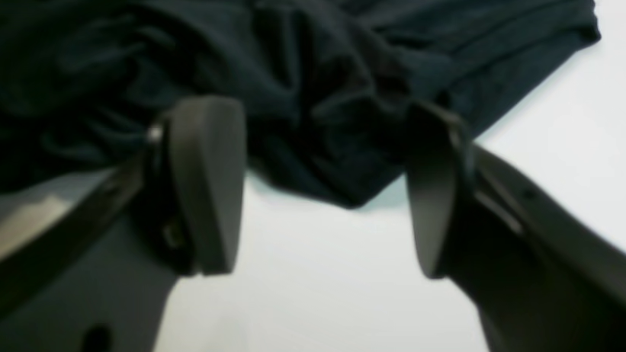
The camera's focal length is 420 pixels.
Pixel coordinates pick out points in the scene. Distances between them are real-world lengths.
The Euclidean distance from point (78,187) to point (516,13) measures 28.0 centimeters.
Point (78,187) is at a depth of 25.9 centimeters.
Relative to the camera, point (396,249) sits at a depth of 22.3 centimeters.
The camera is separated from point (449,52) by 23.1 centimeters.
